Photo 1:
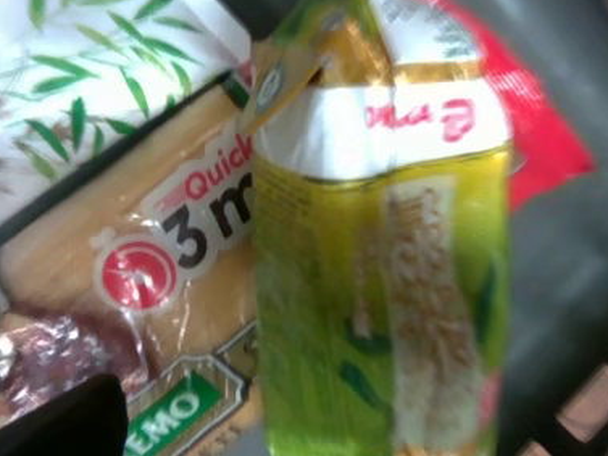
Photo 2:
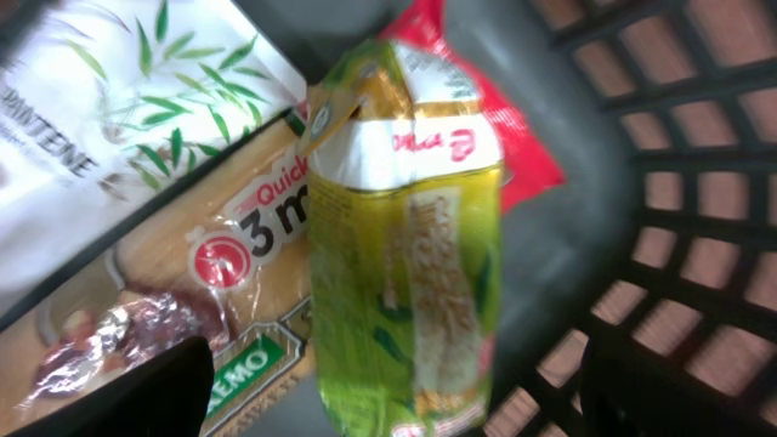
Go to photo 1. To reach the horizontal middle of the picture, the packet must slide right.
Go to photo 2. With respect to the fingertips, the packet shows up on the left side of the frame.
